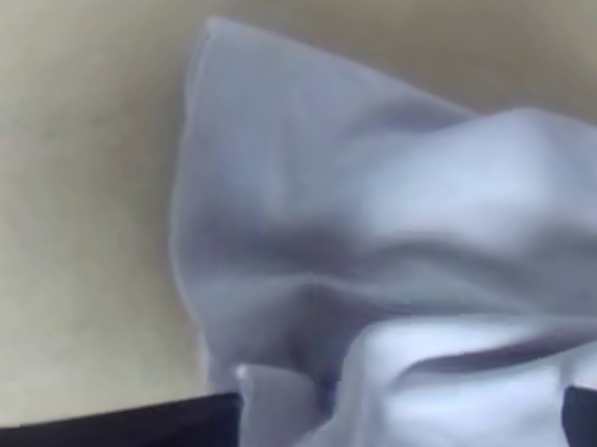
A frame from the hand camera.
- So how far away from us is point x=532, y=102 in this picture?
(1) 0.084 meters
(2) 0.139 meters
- (2) 0.139 meters
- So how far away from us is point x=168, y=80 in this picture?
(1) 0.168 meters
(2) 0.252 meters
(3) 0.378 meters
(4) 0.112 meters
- (4) 0.112 meters
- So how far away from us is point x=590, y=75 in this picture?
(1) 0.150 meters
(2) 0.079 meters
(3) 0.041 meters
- (1) 0.150 meters
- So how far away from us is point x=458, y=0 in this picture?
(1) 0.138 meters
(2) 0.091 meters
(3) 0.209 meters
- (1) 0.138 meters
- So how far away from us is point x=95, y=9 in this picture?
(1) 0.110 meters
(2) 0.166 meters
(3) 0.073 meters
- (1) 0.110 meters
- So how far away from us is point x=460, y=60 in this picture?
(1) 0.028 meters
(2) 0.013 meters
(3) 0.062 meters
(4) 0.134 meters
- (4) 0.134 meters
